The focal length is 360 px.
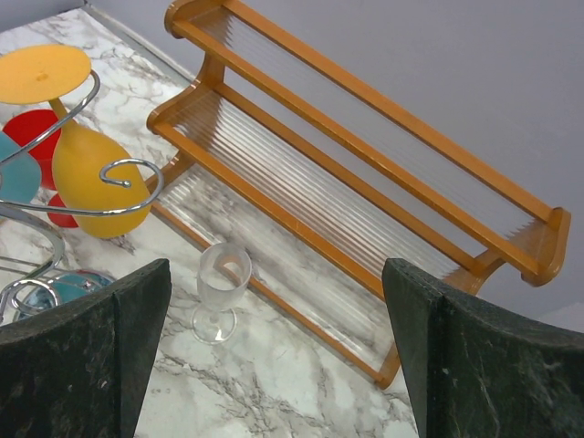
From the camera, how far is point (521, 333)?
71 mm

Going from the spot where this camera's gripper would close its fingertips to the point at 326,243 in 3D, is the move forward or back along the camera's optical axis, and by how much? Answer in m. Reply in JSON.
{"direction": "forward", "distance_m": 0.318}

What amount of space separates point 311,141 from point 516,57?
0.929 feet

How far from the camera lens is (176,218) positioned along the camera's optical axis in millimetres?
586

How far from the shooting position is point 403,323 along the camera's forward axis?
0.123m

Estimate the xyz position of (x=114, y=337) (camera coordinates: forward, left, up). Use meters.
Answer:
(0.099, 0.050, -0.032)

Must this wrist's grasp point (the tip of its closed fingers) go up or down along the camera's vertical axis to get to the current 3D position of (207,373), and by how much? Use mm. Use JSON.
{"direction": "down", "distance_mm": 194}

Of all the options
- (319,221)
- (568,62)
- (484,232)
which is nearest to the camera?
(484,232)

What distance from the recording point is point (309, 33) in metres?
0.563

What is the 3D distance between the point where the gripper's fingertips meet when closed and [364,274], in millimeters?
326

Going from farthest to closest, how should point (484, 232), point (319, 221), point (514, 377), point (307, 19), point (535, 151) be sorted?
point (319, 221) → point (307, 19) → point (535, 151) → point (484, 232) → point (514, 377)

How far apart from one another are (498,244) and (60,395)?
379 mm

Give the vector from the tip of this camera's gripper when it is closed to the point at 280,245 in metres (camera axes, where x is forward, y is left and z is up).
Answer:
(0.479, 0.016, -0.026)

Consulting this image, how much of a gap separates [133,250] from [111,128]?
25.8cm

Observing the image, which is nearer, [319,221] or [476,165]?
[476,165]

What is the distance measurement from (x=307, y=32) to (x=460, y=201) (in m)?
0.352

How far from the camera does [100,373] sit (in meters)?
0.092

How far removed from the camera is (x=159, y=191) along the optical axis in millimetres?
241

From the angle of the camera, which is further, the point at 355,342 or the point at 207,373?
the point at 355,342

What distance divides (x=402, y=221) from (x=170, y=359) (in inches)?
15.00

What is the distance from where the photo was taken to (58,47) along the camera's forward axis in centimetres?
28.2

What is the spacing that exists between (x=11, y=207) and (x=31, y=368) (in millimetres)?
242

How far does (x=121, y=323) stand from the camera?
103 mm

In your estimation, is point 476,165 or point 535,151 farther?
point 535,151

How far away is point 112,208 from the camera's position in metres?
0.356

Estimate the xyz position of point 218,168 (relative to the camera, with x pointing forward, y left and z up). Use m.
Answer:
(0.482, 0.101, 0.070)

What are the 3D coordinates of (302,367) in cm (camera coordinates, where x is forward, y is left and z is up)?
(53.4, -1.3, -21.8)
